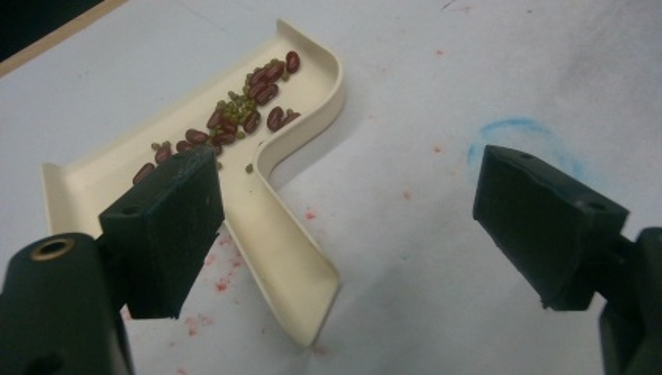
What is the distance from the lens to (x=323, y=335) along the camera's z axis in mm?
131

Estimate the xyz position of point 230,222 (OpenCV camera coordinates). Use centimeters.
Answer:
(-5.1, 1.7, 17.0)

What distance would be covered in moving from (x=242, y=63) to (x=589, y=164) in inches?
8.28

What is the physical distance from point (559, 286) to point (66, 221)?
227mm

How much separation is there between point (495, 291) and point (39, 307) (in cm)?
13.1

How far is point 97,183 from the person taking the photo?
208mm

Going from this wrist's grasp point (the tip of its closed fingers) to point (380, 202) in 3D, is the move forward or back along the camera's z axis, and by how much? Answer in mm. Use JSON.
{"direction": "forward", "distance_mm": 49}

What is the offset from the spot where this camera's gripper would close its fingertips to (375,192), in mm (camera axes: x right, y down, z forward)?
(16, 7, 52)

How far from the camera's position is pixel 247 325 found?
0.460 feet

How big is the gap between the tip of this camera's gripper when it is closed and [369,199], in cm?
5.4

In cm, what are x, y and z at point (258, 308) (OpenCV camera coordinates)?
(-3.1, 5.1, 14.3)

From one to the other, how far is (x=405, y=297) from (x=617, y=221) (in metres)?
0.08

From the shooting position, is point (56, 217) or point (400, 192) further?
point (56, 217)

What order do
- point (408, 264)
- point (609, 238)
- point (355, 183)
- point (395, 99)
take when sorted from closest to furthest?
point (609, 238) → point (408, 264) → point (355, 183) → point (395, 99)

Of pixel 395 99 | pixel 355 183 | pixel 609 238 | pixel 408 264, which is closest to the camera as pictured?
pixel 609 238

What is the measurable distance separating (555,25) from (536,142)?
87 mm

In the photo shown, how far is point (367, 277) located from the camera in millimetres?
140

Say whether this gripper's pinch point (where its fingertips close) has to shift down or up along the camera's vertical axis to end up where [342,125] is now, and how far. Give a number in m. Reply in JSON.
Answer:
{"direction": "up", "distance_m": 0.030}

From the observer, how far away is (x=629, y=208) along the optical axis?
131 millimetres

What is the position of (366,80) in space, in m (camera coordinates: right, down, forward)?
(0.021, -0.064, 0.203)

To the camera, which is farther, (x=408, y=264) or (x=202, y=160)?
(x=408, y=264)

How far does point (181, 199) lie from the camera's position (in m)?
0.08

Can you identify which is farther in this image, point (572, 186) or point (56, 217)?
point (56, 217)

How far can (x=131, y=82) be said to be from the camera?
0.26 meters

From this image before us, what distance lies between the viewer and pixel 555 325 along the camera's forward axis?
4.56 inches

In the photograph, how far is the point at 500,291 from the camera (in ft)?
0.41

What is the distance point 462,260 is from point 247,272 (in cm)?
9.3
